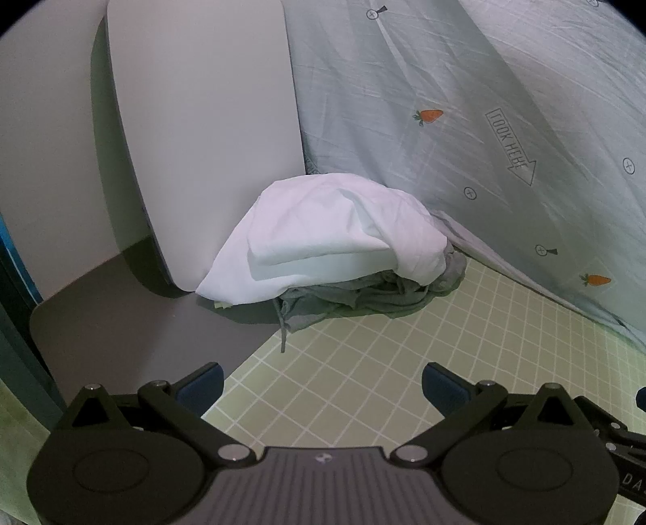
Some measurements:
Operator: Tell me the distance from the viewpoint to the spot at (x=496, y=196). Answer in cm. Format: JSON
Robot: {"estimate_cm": 50.0}
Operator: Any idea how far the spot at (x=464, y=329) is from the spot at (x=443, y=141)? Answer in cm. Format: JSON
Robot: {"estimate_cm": 36.4}
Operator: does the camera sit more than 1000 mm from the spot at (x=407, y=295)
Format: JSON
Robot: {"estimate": false}
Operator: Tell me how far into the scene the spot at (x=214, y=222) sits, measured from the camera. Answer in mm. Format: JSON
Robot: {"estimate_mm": 514}
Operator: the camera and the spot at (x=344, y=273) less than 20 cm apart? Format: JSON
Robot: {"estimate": false}
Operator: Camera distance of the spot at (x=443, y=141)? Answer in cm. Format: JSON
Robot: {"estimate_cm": 51.3}
